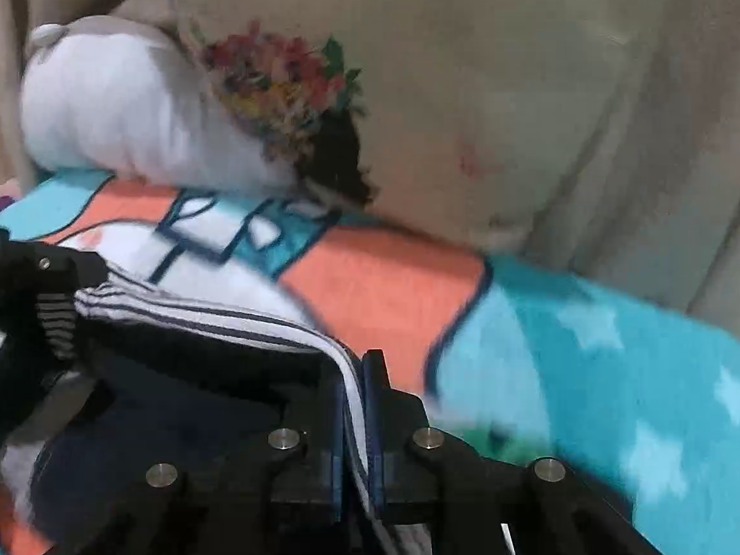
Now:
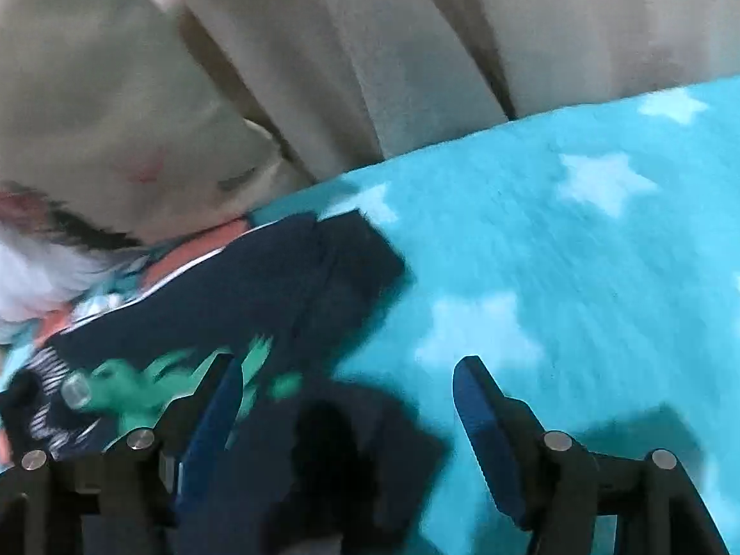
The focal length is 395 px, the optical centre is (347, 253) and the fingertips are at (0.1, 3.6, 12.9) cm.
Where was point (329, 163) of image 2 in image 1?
[566, 254]
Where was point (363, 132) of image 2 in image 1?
[604, 247]
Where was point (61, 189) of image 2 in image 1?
[378, 102]
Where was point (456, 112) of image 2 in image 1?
[671, 288]
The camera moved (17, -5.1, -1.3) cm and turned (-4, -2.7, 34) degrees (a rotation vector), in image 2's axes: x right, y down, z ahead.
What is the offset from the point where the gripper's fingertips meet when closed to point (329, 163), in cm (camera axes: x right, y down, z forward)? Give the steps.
Match in image 1: (566, 254)
Lens distortion: too large to triangulate
Estimated depth ≈ 28.9 cm
Right of the camera = (x - centre x) * depth / focal length = (329 - 347) * 28.9 / 395 = -1.3 cm
Down from the camera = (y - centre y) * depth / focal length = (163 - 253) * 28.9 / 395 = -6.6 cm
Offset = (right, down, depth) - fingertips = (-1.3, -6.6, 28.9) - (0.1, 3.6, 12.9) = (-1.4, -10.2, 16.0) cm
Would the fingertips close on that exact spot? no
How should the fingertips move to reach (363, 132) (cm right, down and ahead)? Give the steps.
Match in image 1: (604, 247)
Lens distortion: too large to triangulate
Estimated depth ≈ 26.3 cm
Right of the camera ≈ 1.1 cm
Down from the camera ≈ -8.3 cm
Offset = (right, down, depth) - fingertips = (1.1, -8.3, 26.3) - (0.1, 3.6, 12.9) = (1.0, -11.9, 13.4) cm
Would the fingertips close on that exact spot? no
